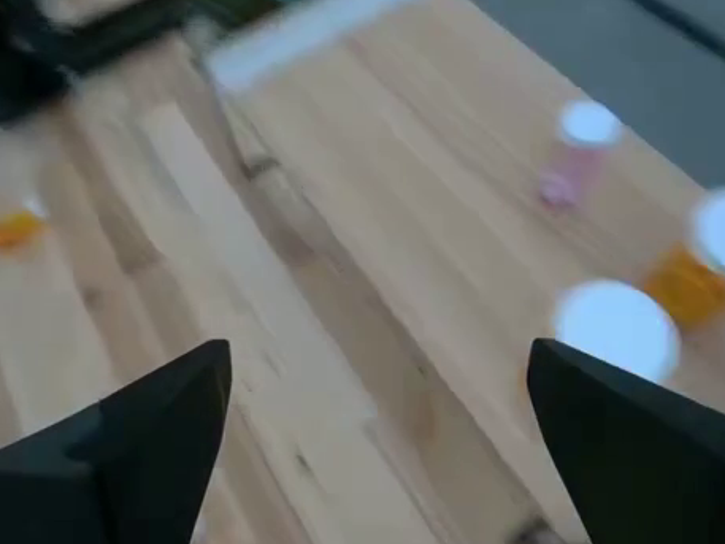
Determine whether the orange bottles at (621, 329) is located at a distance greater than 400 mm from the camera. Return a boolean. False
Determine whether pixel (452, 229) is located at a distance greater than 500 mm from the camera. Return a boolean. False
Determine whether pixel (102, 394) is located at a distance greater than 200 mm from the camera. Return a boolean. True
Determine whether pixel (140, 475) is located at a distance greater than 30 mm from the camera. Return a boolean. True
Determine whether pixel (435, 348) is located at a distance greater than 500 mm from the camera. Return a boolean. False
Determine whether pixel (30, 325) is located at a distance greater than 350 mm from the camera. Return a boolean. True
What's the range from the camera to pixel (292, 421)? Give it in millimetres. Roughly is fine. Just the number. 407
